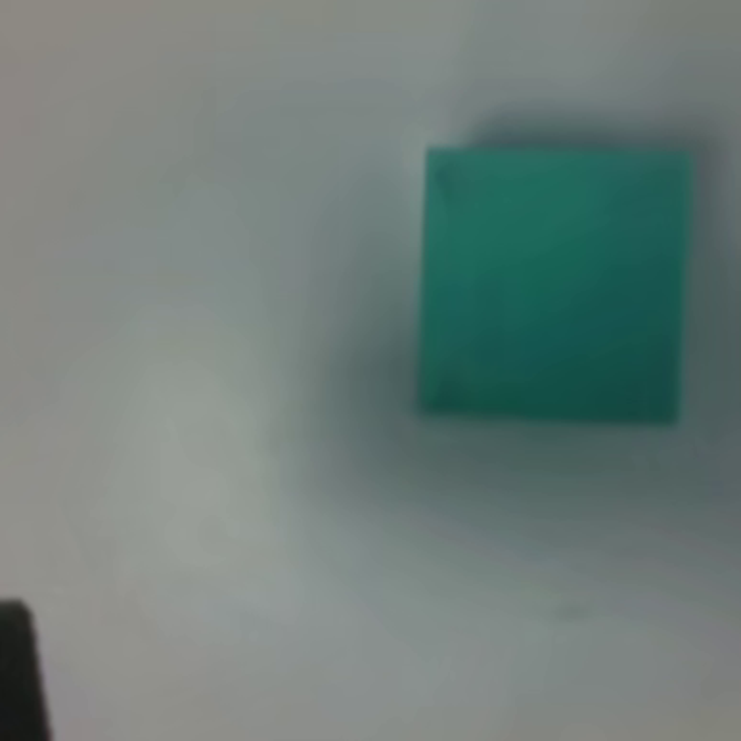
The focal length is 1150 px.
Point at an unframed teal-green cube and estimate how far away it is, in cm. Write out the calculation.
Location: (552, 246)
Opposite edges: (550, 419), (560, 149)
Size in the image = √((560 − 550)² + (419 − 149)²) = 270 px
Real size ≈ 4.2 cm
Distance = focal length × real size / size in the image = 1150 × 4.2 / 270 = 17.9 cm
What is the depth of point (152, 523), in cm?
22.6
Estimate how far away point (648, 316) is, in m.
0.180
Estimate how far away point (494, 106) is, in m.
0.213
